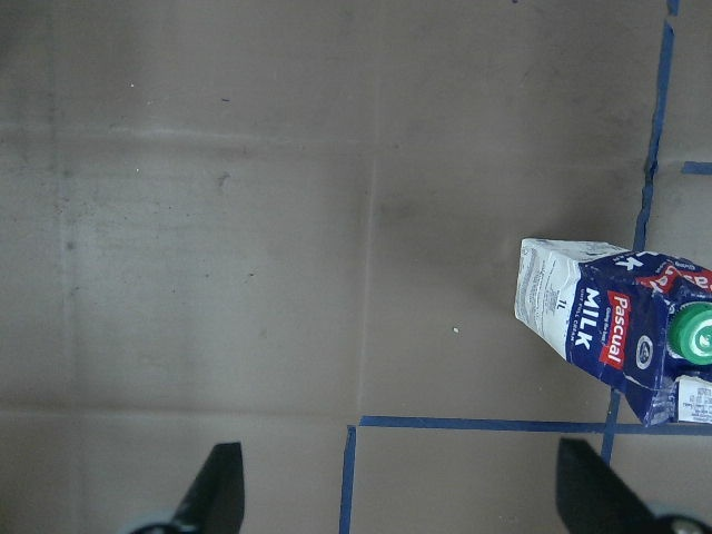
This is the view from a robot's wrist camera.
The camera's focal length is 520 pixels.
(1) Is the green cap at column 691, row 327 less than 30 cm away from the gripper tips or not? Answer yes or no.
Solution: Yes.
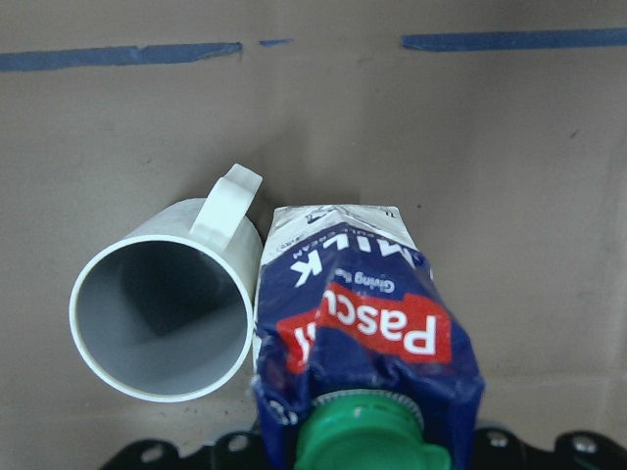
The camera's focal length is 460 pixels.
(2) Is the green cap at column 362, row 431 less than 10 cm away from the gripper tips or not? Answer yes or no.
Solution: Yes.
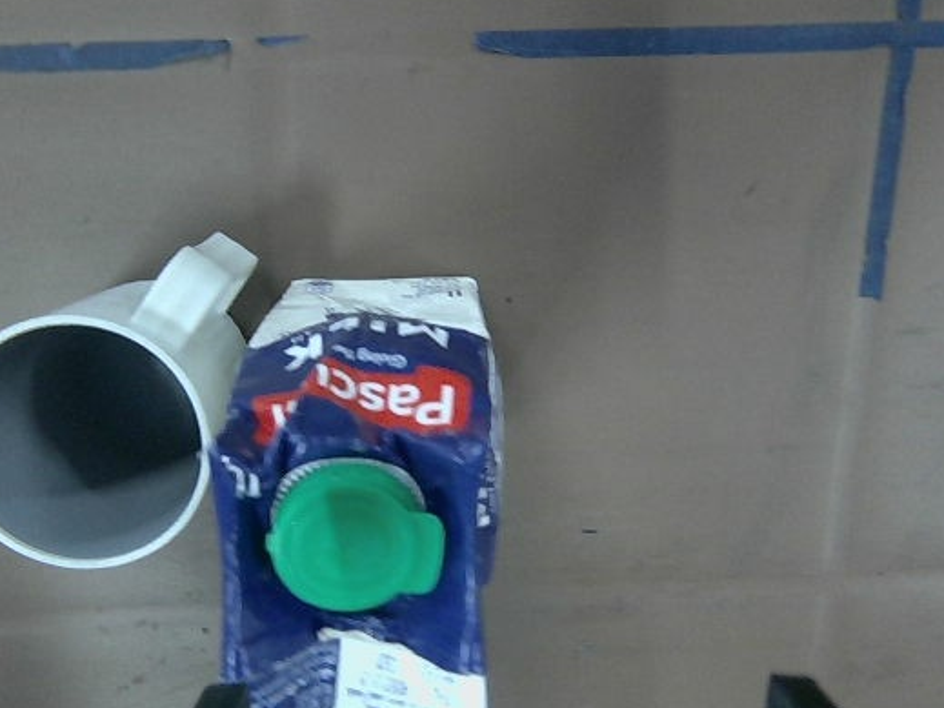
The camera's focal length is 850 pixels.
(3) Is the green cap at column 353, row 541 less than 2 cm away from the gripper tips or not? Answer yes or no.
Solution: No.
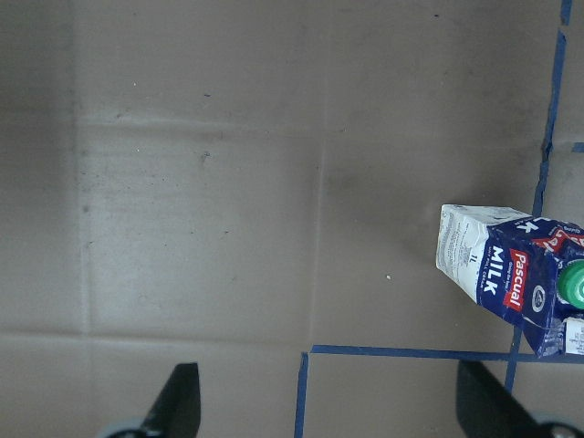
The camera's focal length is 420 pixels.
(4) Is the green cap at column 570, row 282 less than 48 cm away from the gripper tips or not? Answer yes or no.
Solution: Yes.
